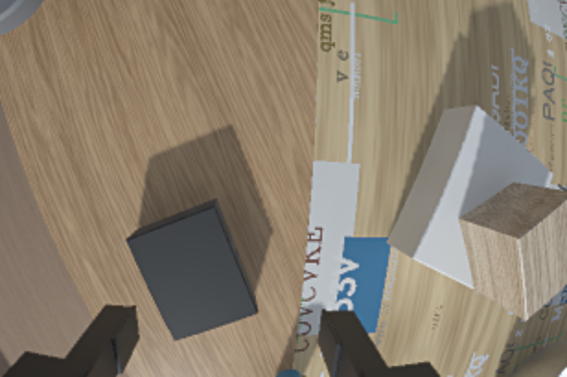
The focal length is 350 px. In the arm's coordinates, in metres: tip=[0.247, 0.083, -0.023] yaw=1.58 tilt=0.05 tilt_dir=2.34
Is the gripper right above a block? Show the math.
Block: pixel (194, 271)
Where the gripper would land: (227, 260)
Gap right in the picture ~ -0.018 m
Gap up in the picture ~ -0.007 m
Picture right, in the arm's axes = (cos(yaw), sin(yaw)) = (cos(1.58), sin(1.58)) = (-0.009, 1.000)
Picture up, in the arm's axes = (-sin(yaw), cos(yaw)) = (-1.000, -0.009)
Move = gap right * picture right + gap up * picture up = -0.018 * (-0.009, 1.000) + (-0.007) * (-1.000, -0.009) = (0.007, -0.018) m
Target = tip + move = (0.247, 0.083) + (0.007, -0.018) = (0.254, 0.065) m
Length of the move = sqrt(0.007**2 + (-0.018)**2) = 0.019 m
Lined up (within 0.02 m)? 0.019 < 0.02, so yes
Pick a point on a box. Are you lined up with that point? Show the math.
Box: pixel (459, 186)
Where the gripper would land: (227, 260)
Gap right in the picture ~ 0.134 m
Gap up in the picture ~ 0.045 m
Picture right, in the arm's axes = (cos(yaw), sin(yaw)) = (cos(1.58), sin(1.58)) = (-0.009, 1.000)
Picture up, in the arm's axes = (-sin(yaw), cos(yaw)) = (-1.000, -0.009)
Move = gap right * picture right + gap up * picture up = 0.134 * (-0.009, 1.000) + 0.045 * (-1.000, -0.009) = (-0.046, 0.134) m
Target = tip + move = (0.247, 0.083) + (-0.046, 0.134) = (0.201, 0.217) m
Length of the move = sqrt((-0.046)**2 + 0.134**2) = 0.142 m
Lined up (within 0.02 m)? 0.142 >= 0.02, so no
